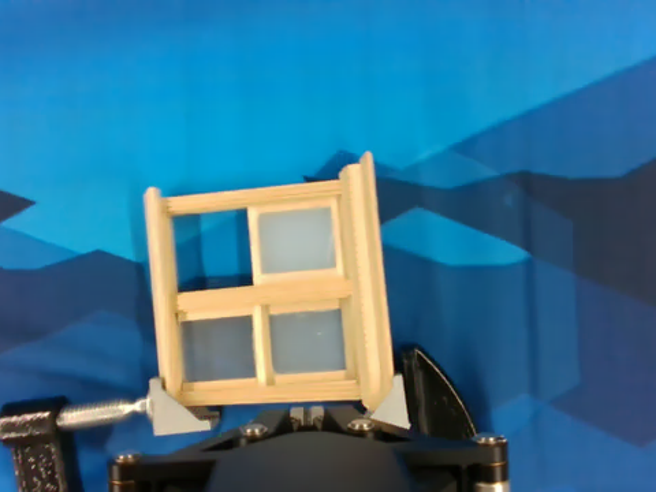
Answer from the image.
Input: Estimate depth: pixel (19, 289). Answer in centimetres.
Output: Roughly 40.3 cm.
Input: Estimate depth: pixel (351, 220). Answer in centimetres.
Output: Roughly 37.5 cm.
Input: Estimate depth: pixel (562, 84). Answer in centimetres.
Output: Roughly 39.0 cm.
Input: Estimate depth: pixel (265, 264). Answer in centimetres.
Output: Roughly 39.0 cm.
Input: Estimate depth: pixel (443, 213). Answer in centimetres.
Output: Roughly 39.2 cm.
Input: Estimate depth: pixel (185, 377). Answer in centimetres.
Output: Roughly 38.9 cm.
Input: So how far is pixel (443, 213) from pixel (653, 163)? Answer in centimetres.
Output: Roughly 13.2 cm.
